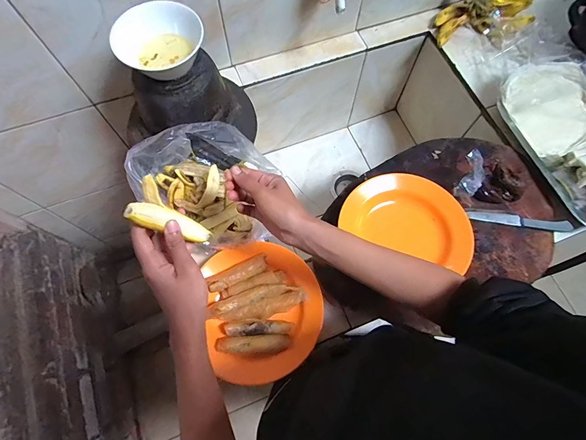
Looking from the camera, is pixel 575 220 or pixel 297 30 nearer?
pixel 575 220

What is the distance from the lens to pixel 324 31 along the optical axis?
725 millimetres

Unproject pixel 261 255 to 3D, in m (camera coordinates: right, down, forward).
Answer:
(-0.053, 0.059, 0.554)

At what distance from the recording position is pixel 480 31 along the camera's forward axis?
76.9cm

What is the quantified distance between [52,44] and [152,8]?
0.217 metres

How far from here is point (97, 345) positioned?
109.5 centimetres

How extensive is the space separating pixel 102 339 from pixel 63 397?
0.277m

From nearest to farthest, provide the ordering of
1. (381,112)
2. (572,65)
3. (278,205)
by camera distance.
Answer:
(278,205), (572,65), (381,112)

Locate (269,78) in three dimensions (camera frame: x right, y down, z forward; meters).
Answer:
(-0.051, -0.306, 0.726)

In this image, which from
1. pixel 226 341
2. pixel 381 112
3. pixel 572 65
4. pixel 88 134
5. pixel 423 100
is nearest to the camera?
pixel 226 341

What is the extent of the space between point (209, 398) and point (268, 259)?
24.6 centimetres

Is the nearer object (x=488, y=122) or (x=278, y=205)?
(x=278, y=205)

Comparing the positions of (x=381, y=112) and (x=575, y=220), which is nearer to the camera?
(x=575, y=220)

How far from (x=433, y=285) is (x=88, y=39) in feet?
2.173

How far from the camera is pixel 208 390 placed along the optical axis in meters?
0.349

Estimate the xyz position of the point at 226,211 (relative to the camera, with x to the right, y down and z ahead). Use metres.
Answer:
(-0.113, -0.014, 0.567)

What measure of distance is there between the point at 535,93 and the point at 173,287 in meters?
0.729

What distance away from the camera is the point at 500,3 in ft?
2.570

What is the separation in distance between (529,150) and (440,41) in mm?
321

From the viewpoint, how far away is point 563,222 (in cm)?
58.5

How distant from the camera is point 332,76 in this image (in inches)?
31.39

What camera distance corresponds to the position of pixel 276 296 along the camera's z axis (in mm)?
534

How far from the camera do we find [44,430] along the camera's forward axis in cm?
77.3
